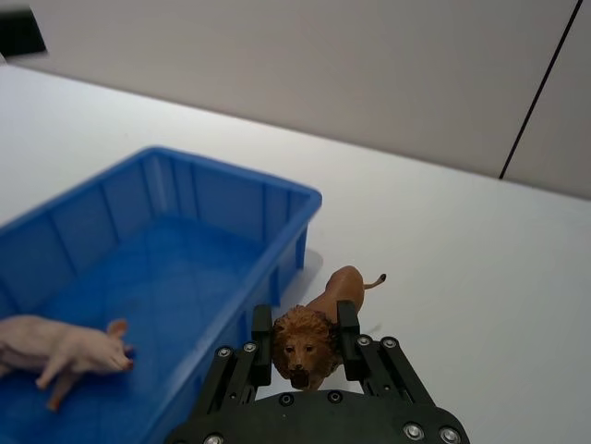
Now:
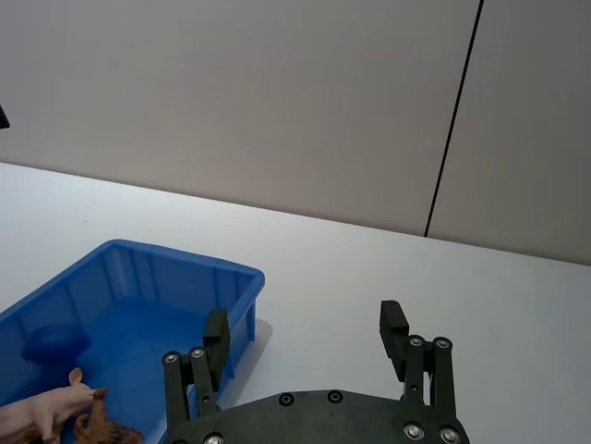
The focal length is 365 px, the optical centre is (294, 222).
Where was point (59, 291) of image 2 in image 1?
[94, 195]
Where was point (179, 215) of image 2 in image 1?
[224, 137]
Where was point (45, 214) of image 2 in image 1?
[87, 126]
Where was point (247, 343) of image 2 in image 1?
[295, 271]
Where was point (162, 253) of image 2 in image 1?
[205, 165]
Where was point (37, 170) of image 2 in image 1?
[80, 83]
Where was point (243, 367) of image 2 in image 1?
[289, 297]
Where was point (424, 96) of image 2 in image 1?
out of view
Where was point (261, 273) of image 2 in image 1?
[318, 193]
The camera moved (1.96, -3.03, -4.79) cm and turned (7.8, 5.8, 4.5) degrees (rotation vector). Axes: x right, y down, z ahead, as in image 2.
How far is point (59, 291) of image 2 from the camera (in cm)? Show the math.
Match in image 1: (94, 195)
Lens distortion: small
With the camera's turn undone = (94, 195) rotated by (-7.8, -5.8, -4.5) degrees = (43, 263)
Shift in y = 263 - 291 = -28 px
Pixels from centre = 263 - 222 = 41 px
Depth = (focal length · move down - pixels from centre · move ahead) / shift = (365 · (-3.03) - 41 · (-4.79)) / (-28) = (-1105.95 - (-196.39)) / (-28) = -909.56 / (-28) = 32.5 cm
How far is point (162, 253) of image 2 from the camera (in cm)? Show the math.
Match in image 1: (205, 165)
Lens distortion: small
With the camera's turn undone = (205, 165) rotated by (-7.8, -5.8, -4.5) degrees = (164, 223)
Shift in y = 223 - 253 = -30 px
Pixels from centre = 223 - 222 = 1 px
Depth = (focal length · move down - pixels from centre · move ahead) / shift = (365 · (-3.03) - 1 · (-4.79)) / (-30) = (-1105.95 - (-4.79)) / (-30) = -1101.16 / (-30) = 36.7 cm
